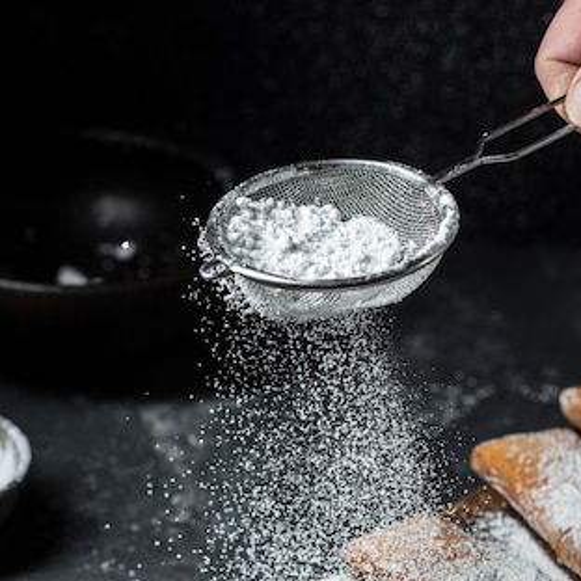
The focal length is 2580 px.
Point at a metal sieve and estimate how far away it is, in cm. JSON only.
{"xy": [358, 198], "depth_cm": 83.8}
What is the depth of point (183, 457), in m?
0.944
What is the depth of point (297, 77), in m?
1.108
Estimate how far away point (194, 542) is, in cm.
89.6
